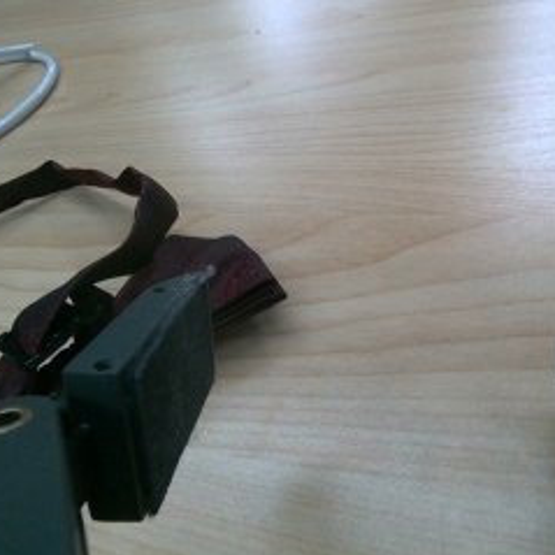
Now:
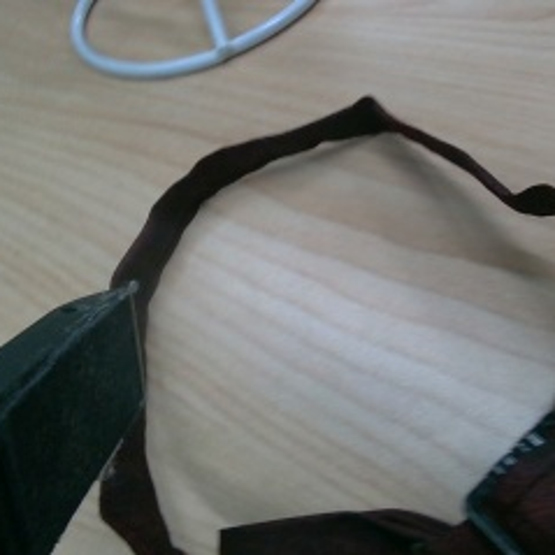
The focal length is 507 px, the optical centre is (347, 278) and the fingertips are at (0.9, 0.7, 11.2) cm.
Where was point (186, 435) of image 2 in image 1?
out of view
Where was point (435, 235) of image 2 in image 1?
[95, 235]
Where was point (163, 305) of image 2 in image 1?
out of view
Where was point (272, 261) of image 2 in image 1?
out of view
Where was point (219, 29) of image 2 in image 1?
out of view
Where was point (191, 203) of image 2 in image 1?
out of view
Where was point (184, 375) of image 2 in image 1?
out of view
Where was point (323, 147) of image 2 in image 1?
[28, 203]
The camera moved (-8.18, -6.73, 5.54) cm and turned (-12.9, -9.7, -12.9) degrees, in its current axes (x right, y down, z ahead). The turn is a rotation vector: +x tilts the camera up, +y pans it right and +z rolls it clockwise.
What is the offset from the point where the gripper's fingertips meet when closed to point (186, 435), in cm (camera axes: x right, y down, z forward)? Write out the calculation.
Match in image 1: out of view, so can't triangulate
Estimated depth ≈ 12.9 cm
Right of the camera = (x − centre x) × depth ÷ focal length = (186 − 347) × 12.9 ÷ 507 = -4.1 cm
Down from the camera = (y − centre y) × depth ÷ focal length = (435 − 278) × 12.9 ÷ 507 = 4.0 cm
Offset = (right, down, depth) − fingertips = (-4.1, 4.0, 12.9) − (0.9, 0.7, 11.2) = (-5.0, 3.3, 1.7) cm
Is that point where the fingertips would close? no
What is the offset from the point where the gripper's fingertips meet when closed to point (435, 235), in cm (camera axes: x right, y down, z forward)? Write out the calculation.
Match in image 1: (95, 235)
Lens distortion: small
Corrected for the turn = (95, 235) rotated by (12.9, 9.7, 12.9) degrees = (212, 77)
Disparity in x = 212 − 435 = -223 px
Pixels from centre = 212 − 347 = -135 px
Depth = (focal length × move right − pixels from centre × move ahead) ÷ disparity = (507 × (-8.18) − (-135) × 5.54) ÷ (-223) = (-4147.26 − (-747.9)) ÷ (-223) = -3399.36 ÷ (-223) = 15.2 cm
Right of the camera = (x − centre x) × depth ÷ focal length = (435 − 347) × 15.2 ÷ 507 = 2.6 cm
Down from the camera = (y − centre y) × depth ÷ focal length = (235 − 278) × 15.2 ÷ 507 = -1.3 cm
Offset = (right, down, depth) − fingertips = (2.6, -1.3, 15.2) − (0.9, 0.7, 11.2) = (1.7, -2.0, 4.0) cm
Is that point where the fingertips would close? no
